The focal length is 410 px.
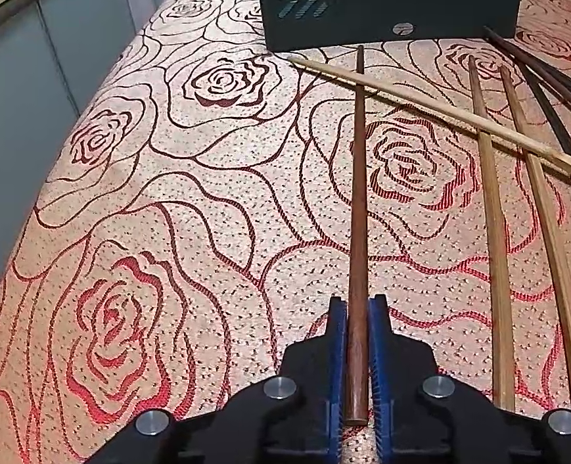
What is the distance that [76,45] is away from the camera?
0.766 m

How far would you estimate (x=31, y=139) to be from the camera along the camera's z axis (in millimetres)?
638

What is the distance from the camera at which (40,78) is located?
64.9cm

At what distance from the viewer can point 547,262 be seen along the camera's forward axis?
0.132m

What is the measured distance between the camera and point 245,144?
0.206 metres

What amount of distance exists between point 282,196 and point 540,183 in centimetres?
11.8

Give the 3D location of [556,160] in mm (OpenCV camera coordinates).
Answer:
(128, -34, 160)

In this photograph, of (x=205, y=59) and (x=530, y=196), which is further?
(x=205, y=59)

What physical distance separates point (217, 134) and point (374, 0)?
6.07 inches

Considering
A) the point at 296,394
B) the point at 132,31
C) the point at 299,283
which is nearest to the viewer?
the point at 296,394

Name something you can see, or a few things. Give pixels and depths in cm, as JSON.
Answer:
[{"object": "reddish-brown chopstick", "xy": [361, 182], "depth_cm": 17.5}, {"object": "pale bamboo chopstick", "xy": [447, 109], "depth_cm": 19.7}, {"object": "rose-patterned tabletop", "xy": [195, 195], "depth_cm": 18.5}]

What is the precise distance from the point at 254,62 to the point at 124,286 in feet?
0.620

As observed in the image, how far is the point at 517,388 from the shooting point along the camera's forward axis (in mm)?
105

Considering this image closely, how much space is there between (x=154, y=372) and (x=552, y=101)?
258 mm

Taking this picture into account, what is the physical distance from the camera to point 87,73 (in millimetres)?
828

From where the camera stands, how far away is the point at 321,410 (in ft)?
0.239

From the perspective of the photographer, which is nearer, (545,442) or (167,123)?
(545,442)

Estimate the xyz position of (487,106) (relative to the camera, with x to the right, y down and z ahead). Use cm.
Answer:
(11.6, -7.3, 20.5)
